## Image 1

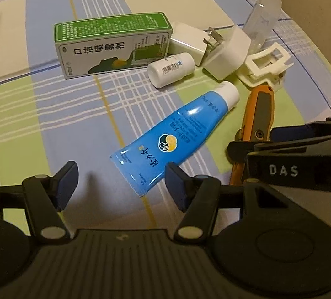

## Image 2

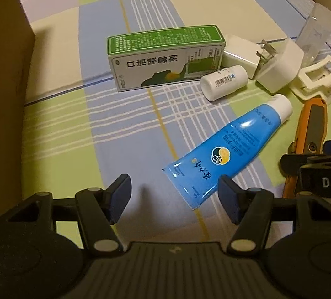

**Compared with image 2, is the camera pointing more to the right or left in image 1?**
right

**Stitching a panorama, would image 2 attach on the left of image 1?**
yes

